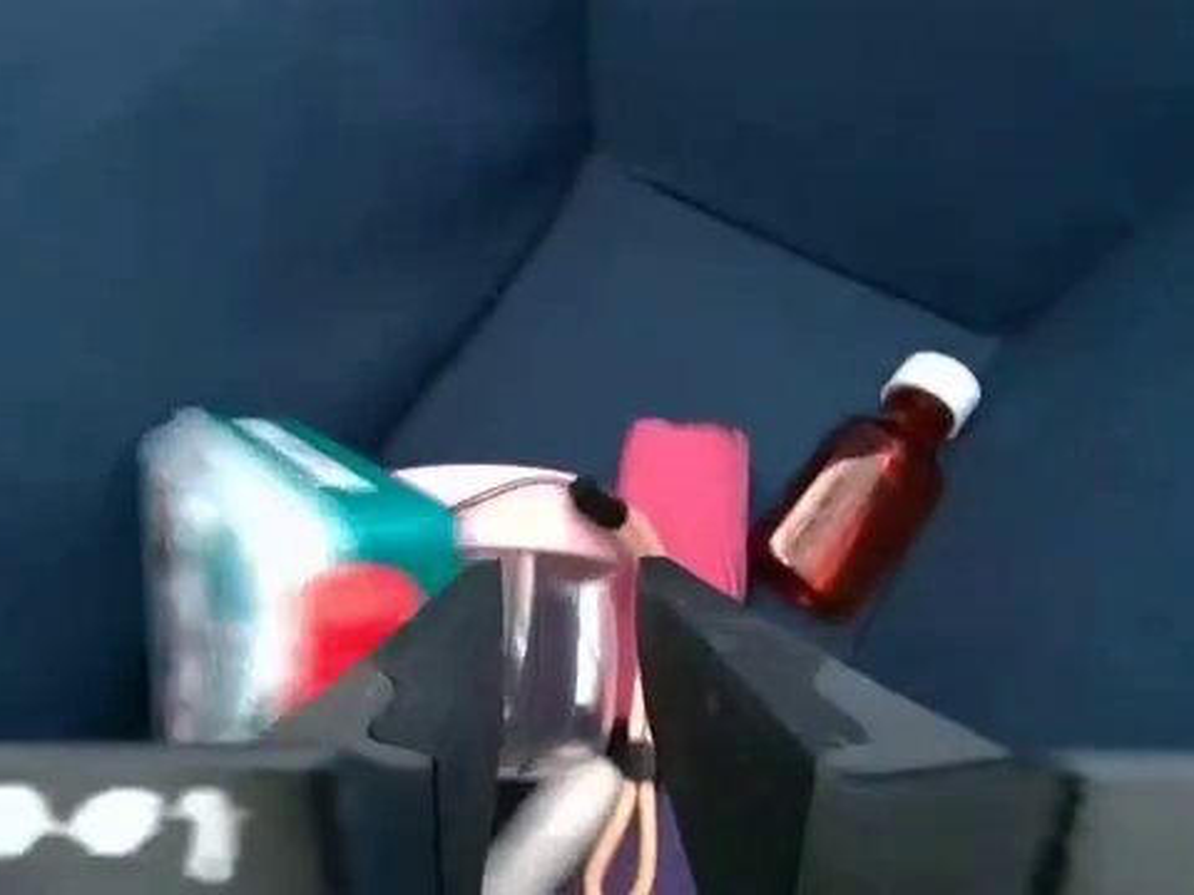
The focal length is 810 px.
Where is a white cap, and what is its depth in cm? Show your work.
Pixel: (939, 384)
Endpoints: (900, 368), (973, 409)
Apparent size = √((973 − 900)² + (409 − 368)²) = 84 px
Actual size ≈ 2.9 cm
Depth = focal length × actual size / apparent size = 810 × 2.9 / 84 = 28.0 cm
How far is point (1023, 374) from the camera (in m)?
0.281
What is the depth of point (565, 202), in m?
0.367
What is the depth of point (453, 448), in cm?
32.8
